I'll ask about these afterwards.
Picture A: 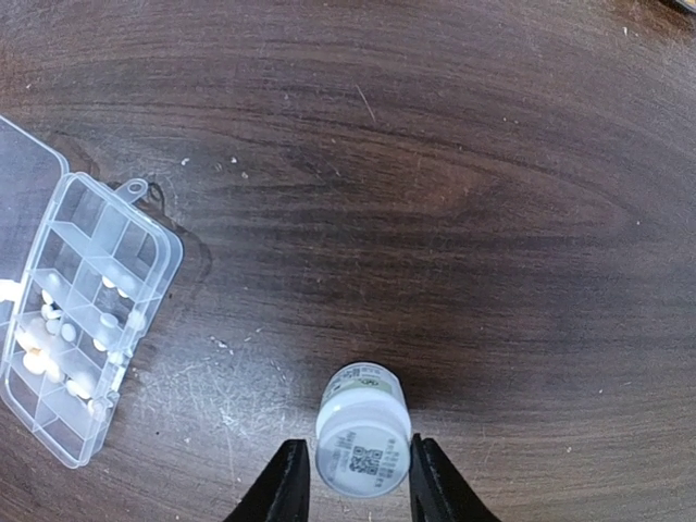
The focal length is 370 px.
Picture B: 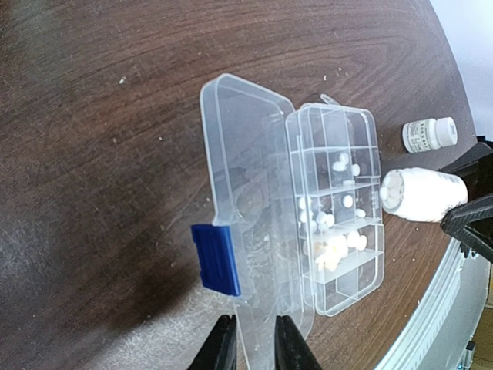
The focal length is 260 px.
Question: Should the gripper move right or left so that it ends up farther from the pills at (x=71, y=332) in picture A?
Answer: Right.

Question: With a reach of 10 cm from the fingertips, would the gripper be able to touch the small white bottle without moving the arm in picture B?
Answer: No.

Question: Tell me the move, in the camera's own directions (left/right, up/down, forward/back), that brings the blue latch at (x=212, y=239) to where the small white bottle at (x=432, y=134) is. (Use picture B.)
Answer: Right 17.3 cm, up 6.8 cm and forward 10.3 cm.

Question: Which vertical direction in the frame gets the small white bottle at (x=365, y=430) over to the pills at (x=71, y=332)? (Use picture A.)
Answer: Up.

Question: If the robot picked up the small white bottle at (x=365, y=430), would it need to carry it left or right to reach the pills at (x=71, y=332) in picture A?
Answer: Left.

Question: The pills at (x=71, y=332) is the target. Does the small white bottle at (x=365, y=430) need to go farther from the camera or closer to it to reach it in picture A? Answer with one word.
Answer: Farther.

